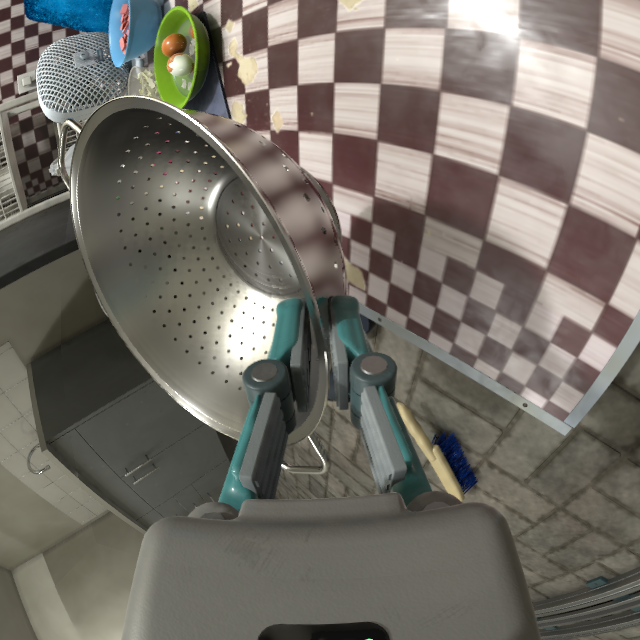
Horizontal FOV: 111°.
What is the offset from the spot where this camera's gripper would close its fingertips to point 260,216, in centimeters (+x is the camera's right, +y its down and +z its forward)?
(-4.6, -8.8, 10.8)

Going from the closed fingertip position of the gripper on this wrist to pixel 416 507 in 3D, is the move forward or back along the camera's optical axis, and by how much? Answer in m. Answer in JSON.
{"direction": "back", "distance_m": 0.075}

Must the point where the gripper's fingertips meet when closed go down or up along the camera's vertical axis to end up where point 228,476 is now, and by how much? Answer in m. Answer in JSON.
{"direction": "down", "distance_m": 0.034}

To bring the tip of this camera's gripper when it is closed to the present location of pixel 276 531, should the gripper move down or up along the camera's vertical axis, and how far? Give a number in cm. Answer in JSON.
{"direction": "down", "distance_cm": 2.9}

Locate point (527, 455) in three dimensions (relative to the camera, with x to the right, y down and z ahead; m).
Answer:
(0.377, 0.246, 0.482)

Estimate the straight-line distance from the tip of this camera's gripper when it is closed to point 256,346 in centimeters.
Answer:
15.9

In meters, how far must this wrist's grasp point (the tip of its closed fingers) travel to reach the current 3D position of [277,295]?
0.154

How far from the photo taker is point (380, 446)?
3.12 inches

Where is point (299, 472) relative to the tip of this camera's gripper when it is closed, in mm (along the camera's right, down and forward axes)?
(-14, 97, 75)

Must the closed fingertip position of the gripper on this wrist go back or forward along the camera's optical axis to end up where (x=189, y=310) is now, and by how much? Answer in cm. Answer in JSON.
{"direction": "forward", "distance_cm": 16.0}

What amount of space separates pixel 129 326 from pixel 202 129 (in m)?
0.226

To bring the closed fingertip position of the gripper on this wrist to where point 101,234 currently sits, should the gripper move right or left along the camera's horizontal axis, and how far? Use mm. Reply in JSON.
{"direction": "left", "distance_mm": 182}

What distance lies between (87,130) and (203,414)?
0.743 ft

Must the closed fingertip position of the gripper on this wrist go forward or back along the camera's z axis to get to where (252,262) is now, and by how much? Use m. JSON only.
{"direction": "forward", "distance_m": 0.141}

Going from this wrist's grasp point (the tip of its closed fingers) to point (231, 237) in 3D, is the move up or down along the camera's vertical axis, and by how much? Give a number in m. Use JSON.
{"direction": "up", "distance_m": 0.080}

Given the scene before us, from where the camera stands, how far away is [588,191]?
6.83 inches

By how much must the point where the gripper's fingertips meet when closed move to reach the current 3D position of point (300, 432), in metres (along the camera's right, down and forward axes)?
(-0.011, 0.056, 0.042)

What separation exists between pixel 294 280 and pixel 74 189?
189mm

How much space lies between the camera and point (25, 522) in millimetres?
1396

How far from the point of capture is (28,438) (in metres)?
1.318
